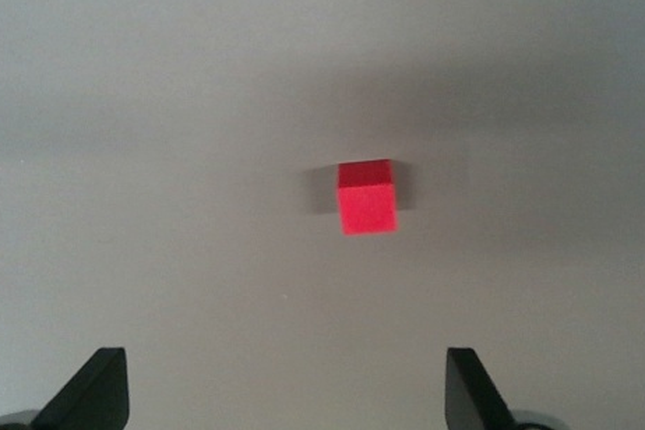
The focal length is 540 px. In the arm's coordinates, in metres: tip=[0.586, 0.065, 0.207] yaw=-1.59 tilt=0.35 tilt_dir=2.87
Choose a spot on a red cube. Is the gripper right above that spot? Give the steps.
Red cube: pixel (365, 187)
Spot straight below the gripper: (333, 140)
Offset right in the image ≈ 0.021 m
Offset up in the image ≈ -0.019 m
Image right, in the arm's axes = (cos(yaw), sin(yaw)) = (cos(-1.59), sin(-1.59)) = (-0.019, -1.000)
Image up, in the arm's axes = (-sin(yaw), cos(yaw)) = (1.000, -0.019)
Move = offset right × image right + offset up × image up = 0.021 × (-0.019, -1.000) + (-0.019) × (1.000, -0.019) = (-0.019, -0.021) m
Target = tip + move = (0.586, 0.065) + (-0.019, -0.021) = (0.567, 0.044) m
Distance to move = √((-0.019)² + (-0.021)²) = 0.028 m
Lined up (within 0.02 m)? 0.028 ≥ 0.02, so no
